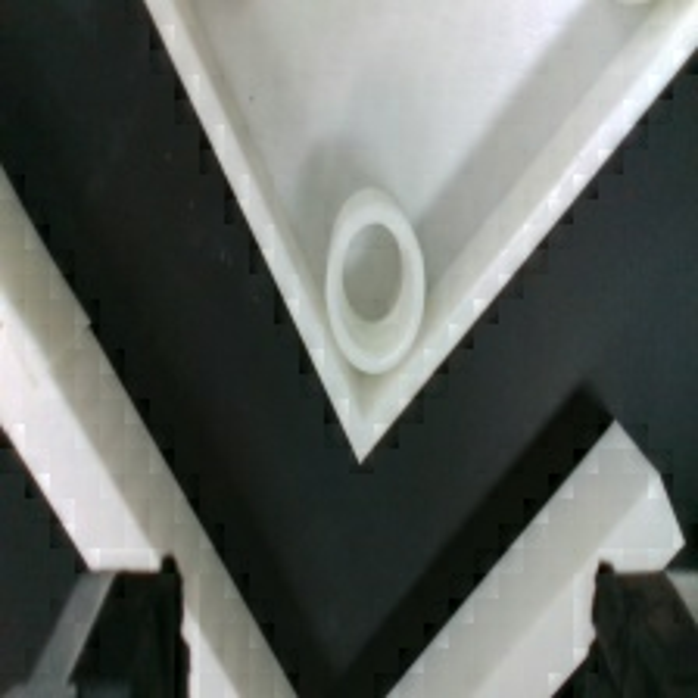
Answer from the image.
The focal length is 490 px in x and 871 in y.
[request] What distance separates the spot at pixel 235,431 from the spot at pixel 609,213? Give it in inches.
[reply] 6.1
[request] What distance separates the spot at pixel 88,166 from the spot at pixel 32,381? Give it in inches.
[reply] 1.8
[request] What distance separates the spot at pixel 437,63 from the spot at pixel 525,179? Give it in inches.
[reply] 1.6
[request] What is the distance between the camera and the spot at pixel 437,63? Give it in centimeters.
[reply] 17.7
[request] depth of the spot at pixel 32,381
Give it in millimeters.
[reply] 164
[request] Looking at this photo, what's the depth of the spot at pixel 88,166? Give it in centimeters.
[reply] 17.9
